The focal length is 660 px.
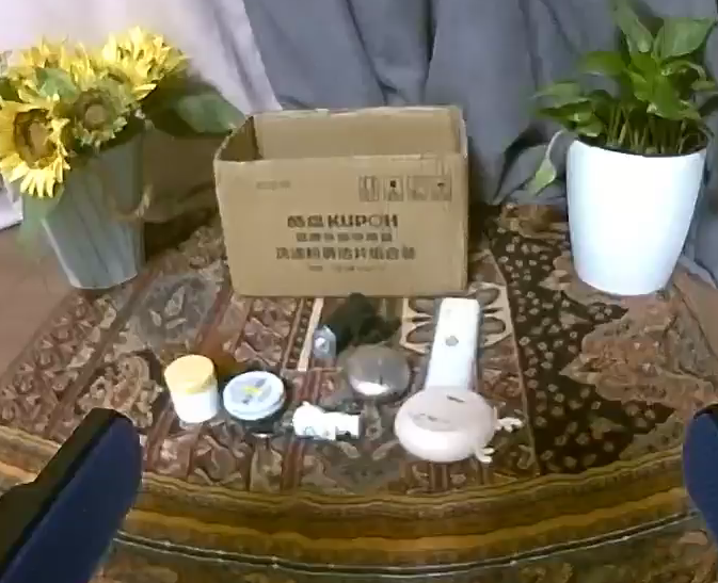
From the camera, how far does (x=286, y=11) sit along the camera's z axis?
2.147 ft

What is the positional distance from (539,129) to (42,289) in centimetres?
61.0

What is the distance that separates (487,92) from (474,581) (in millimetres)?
484

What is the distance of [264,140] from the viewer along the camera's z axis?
2.320ft

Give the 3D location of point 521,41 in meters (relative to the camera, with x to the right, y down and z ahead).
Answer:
(0.167, -0.259, 0.630)

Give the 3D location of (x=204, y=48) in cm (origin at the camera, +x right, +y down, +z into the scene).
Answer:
(-18.0, -27.1, 69.4)

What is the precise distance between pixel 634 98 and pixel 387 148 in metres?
0.28

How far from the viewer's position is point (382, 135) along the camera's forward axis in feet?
2.27

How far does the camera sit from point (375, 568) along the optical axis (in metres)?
0.38

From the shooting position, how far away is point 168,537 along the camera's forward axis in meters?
0.40

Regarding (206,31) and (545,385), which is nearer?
(545,385)

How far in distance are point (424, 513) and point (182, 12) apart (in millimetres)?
572

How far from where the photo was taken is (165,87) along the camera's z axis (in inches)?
27.03

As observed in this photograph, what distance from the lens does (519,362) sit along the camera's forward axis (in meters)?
0.54

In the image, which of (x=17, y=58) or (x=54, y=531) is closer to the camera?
(x=54, y=531)

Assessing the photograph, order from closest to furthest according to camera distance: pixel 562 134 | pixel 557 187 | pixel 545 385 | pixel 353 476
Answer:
pixel 353 476, pixel 545 385, pixel 562 134, pixel 557 187

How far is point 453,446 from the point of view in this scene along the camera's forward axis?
0.43 m

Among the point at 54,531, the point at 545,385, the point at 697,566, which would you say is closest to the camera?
the point at 54,531

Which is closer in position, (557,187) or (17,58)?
(17,58)

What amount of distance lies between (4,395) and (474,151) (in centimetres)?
54.4

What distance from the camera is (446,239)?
1.943ft

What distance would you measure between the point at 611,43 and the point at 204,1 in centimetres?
45.8

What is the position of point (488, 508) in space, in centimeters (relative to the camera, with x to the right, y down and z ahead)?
(8.2, 14.4, 40.9)
